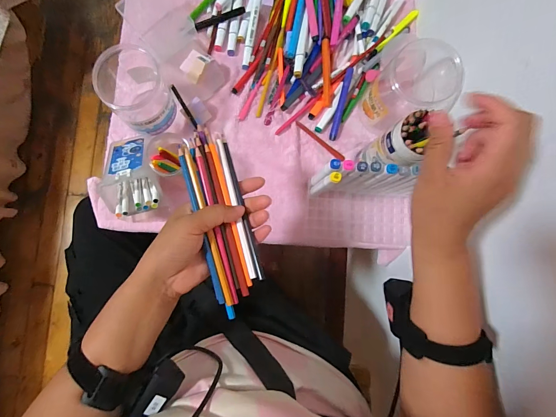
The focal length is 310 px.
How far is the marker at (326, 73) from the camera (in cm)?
57.3
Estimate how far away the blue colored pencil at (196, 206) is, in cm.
33.6
